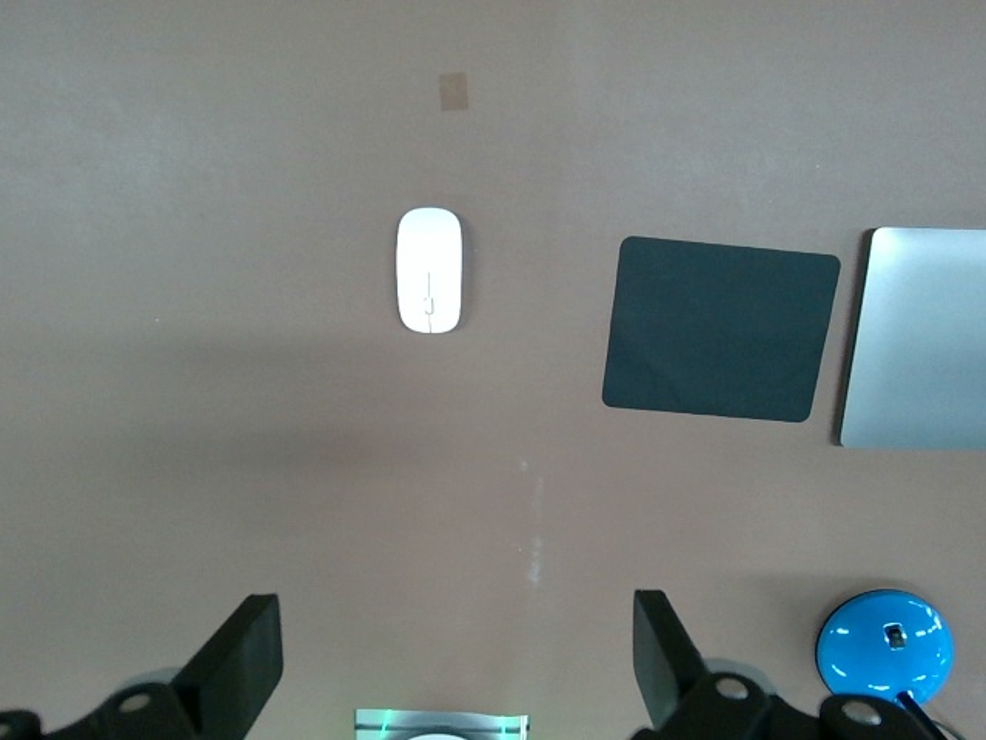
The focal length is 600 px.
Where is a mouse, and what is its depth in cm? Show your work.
Pixel: (429, 232)
Edge pixels: (429, 207), (429, 332)
Size in the image = 332 - 207 = 125 px
Real size ~ 11.3 cm
Distance from the camera = focal length * real size / size in the image = 600 * 11.3 / 125 = 54.2 cm
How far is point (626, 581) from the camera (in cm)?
63.1
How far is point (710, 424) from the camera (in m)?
0.59
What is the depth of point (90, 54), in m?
0.51
